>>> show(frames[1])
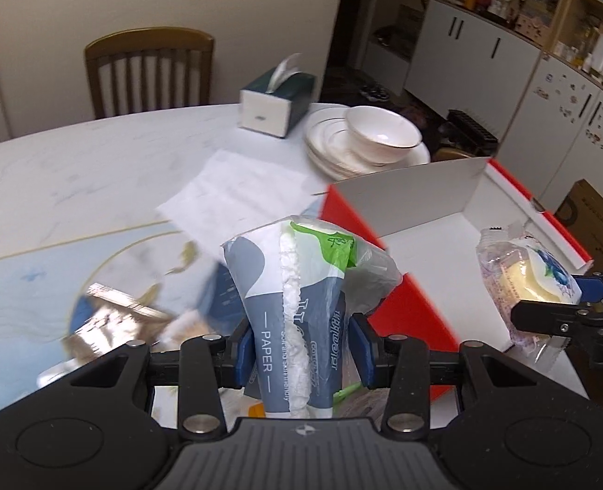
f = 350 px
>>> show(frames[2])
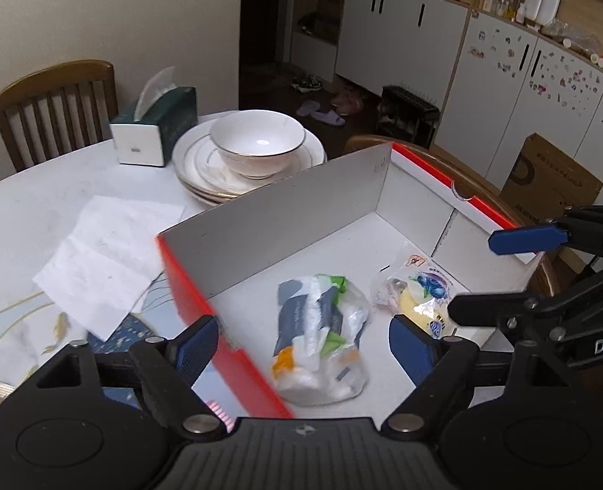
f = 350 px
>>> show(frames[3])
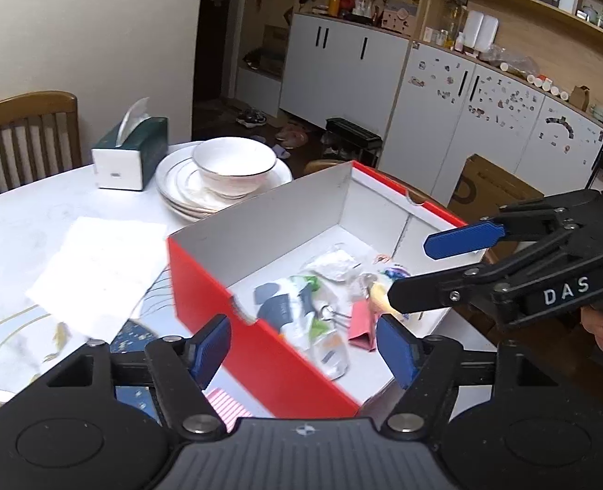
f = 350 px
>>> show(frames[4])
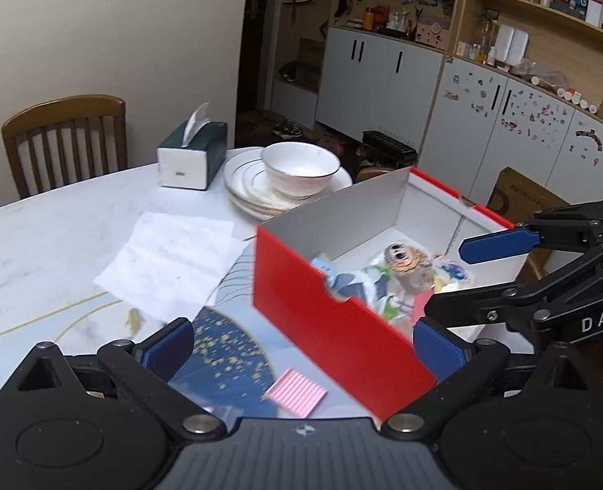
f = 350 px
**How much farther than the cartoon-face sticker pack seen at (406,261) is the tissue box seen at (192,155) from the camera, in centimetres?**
About 13.2cm.

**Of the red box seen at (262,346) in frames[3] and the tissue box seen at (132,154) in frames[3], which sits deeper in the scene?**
The tissue box.

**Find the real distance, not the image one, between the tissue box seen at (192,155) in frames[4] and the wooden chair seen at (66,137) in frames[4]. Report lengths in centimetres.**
About 78.5cm.

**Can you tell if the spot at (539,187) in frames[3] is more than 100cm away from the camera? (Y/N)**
Y.

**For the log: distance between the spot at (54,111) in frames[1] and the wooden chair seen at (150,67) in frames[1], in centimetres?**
About 39.3cm.

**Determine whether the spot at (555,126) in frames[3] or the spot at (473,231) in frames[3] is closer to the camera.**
The spot at (473,231) in frames[3].

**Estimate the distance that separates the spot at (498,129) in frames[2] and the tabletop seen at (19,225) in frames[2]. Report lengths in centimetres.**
About 194.6cm.

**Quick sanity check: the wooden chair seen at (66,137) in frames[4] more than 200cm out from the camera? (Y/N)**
N.

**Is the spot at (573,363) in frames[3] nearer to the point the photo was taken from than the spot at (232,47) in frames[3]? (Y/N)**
Y.

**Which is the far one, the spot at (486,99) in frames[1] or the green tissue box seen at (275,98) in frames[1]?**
The spot at (486,99) in frames[1].

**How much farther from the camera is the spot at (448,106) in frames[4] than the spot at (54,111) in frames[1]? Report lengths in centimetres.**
82.8cm.

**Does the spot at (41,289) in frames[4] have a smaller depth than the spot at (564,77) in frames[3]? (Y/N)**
Y.

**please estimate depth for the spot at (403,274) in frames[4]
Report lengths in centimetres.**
About 37.7cm.

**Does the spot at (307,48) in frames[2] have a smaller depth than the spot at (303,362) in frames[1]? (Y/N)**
N.

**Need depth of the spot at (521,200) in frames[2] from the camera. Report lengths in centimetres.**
About 143.3cm.

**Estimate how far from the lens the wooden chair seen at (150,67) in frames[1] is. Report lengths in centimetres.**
About 100.6cm.

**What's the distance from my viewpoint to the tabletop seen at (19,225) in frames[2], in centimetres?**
About 36.9cm.

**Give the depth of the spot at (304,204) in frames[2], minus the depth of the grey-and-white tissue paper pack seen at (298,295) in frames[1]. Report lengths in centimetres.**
21.6cm.

